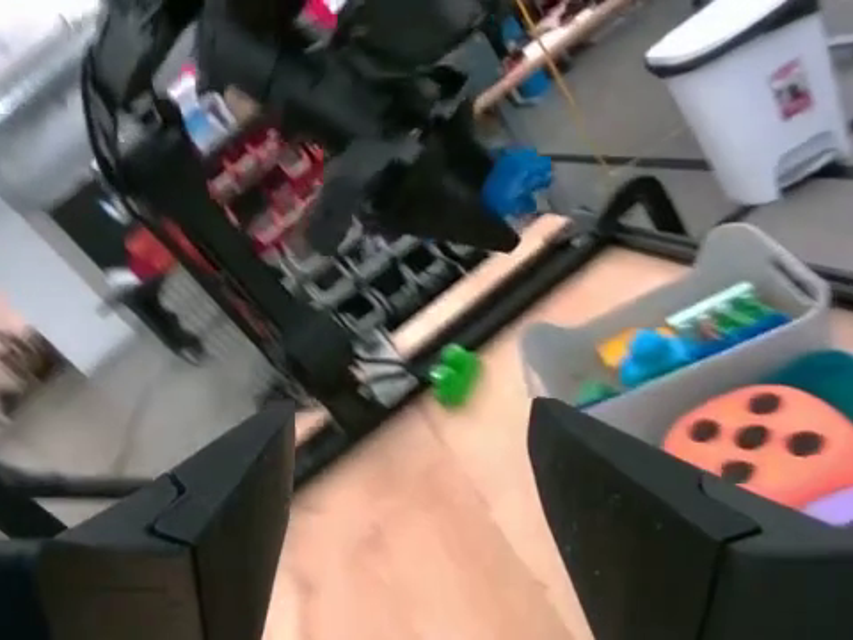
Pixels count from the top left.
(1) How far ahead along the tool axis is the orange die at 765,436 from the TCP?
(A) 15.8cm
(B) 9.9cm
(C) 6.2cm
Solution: (A)
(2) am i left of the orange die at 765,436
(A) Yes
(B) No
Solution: (A)
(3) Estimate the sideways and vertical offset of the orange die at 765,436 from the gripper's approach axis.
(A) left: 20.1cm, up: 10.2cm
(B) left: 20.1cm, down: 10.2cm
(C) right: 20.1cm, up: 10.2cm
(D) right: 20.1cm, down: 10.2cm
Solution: (D)
